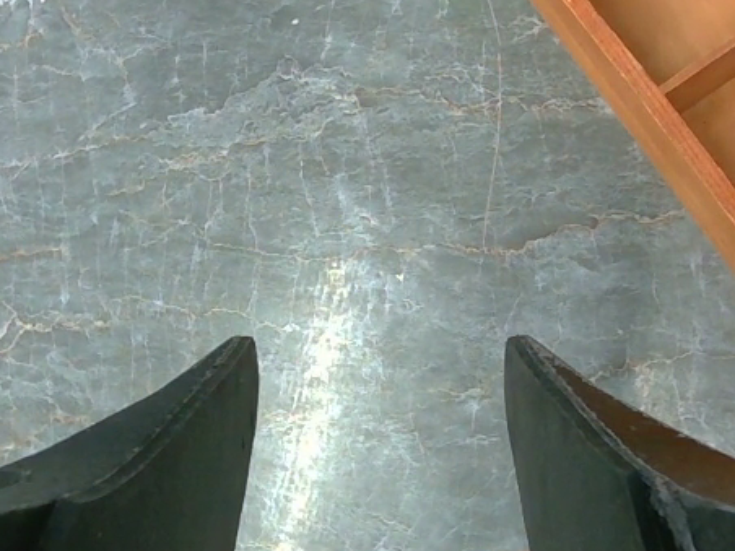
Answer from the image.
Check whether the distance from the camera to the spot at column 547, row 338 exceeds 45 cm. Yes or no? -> no
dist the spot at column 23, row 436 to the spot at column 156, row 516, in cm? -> 31.2 cm
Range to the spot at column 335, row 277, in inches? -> 12.2 in
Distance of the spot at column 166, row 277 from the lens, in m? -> 0.336 m
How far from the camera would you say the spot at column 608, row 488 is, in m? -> 0.079 m
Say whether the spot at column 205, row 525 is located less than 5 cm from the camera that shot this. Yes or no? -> no
